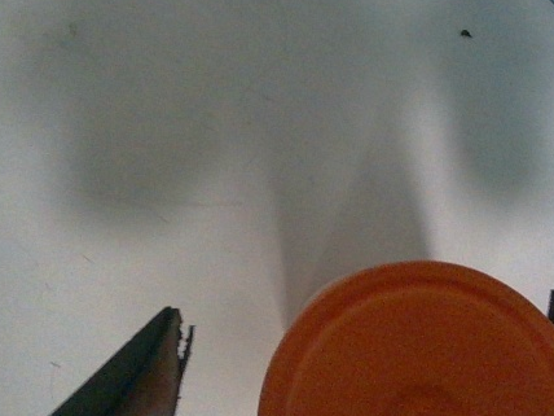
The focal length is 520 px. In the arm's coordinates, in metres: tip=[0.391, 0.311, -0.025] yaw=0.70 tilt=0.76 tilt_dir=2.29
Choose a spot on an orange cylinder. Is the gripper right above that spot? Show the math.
Orange cylinder: at (425, 399)
Going straight down, the gripper lands at: (342, 312)
Gap right in the image: about 0.010 m
Gap up in the image: about -0.012 m
Image right, in the arm's axes = (cos(yaw), sin(yaw)) = (cos(0.70), sin(0.70)) = (0.765, 0.644)
Image up, in the arm's axes = (-sin(yaw), cos(yaw)) = (-0.644, 0.765)
Move = gap right * image right + gap up * image up = 0.010 * (0.765, 0.644) + (-0.012) * (-0.644, 0.765) = (0.015, -0.003) m
New position = tip + move = (0.391, 0.311) + (0.015, -0.003) = (0.406, 0.308) m
Length of the move = sqrt(0.015^2 + (-0.003)^2) = 0.015 m
Lined up (within 0.02 m)? 0.015 < 0.02, so yes
